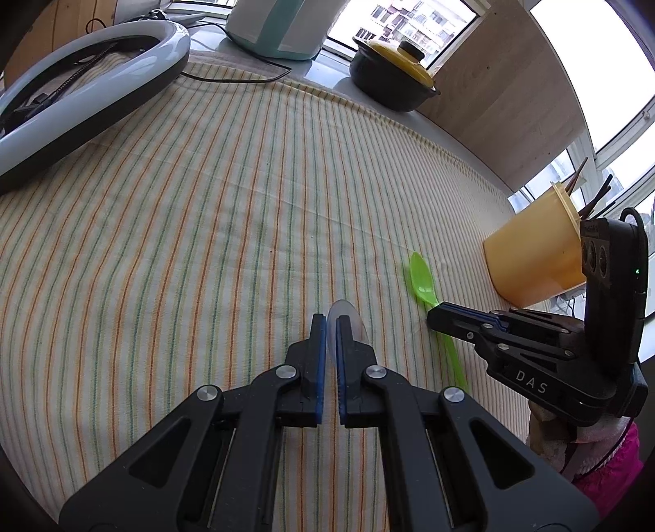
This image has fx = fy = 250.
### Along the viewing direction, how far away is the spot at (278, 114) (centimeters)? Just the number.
20.6

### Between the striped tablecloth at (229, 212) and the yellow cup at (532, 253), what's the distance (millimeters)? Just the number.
302

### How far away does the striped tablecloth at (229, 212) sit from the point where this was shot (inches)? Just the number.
5.4

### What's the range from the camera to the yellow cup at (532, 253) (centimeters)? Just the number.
21.9

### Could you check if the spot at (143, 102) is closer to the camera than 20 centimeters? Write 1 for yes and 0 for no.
1

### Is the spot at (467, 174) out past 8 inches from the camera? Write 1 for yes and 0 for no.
1

